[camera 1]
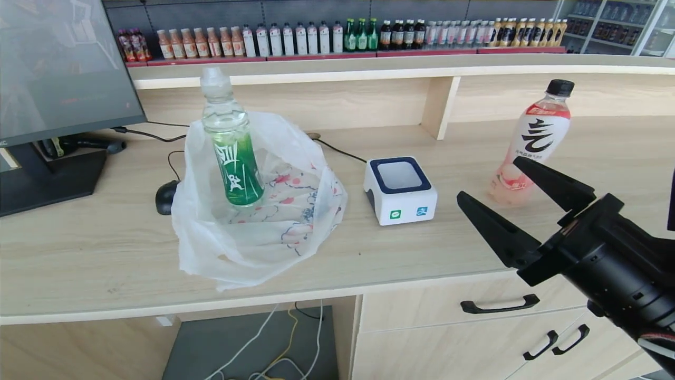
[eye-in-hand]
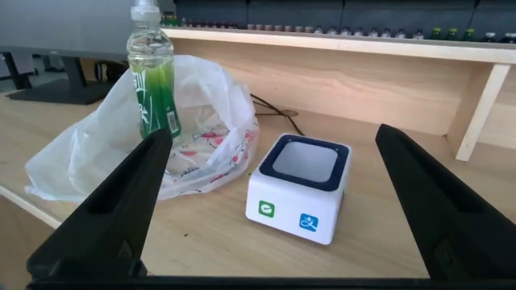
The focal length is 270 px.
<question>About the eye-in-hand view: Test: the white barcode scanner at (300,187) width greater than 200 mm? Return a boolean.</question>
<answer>false</answer>
